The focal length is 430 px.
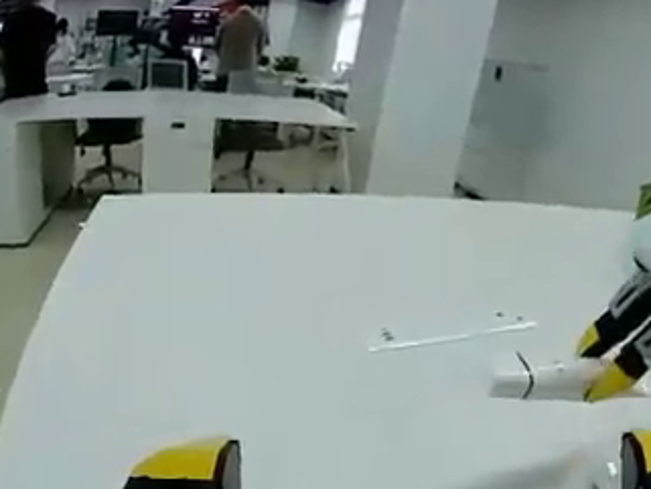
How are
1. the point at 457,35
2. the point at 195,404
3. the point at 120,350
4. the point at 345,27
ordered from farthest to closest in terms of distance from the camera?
the point at 345,27
the point at 457,35
the point at 120,350
the point at 195,404

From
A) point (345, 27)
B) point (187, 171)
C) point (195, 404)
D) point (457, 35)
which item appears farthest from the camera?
point (345, 27)

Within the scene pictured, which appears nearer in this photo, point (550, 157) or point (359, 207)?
point (359, 207)

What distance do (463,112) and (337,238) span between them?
2.31 meters

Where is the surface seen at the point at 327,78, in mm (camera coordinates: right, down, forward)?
(-44, -2149, 5310)

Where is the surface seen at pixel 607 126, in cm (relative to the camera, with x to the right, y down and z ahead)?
(182.6, -80.6, 231.5)

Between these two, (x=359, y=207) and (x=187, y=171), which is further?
(x=187, y=171)

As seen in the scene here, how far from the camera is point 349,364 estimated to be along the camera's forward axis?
19.67 inches

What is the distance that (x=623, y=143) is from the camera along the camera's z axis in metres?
2.20

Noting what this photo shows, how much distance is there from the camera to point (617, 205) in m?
2.29

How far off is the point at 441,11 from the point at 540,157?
1357mm

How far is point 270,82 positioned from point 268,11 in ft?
8.54

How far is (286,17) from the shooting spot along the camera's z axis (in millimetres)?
5456

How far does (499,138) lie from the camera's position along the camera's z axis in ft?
10.62

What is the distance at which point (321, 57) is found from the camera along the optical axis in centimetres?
545.6

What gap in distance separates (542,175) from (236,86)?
97.66 inches

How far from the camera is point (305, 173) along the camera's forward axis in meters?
3.80

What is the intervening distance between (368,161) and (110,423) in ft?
8.42

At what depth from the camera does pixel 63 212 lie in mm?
2514

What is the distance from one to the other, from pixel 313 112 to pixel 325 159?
171.4 cm

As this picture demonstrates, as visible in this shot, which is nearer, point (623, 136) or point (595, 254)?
point (595, 254)

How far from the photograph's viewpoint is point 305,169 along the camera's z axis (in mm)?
3899

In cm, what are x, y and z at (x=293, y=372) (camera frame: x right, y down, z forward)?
(-4.1, 14.5, 47.7)
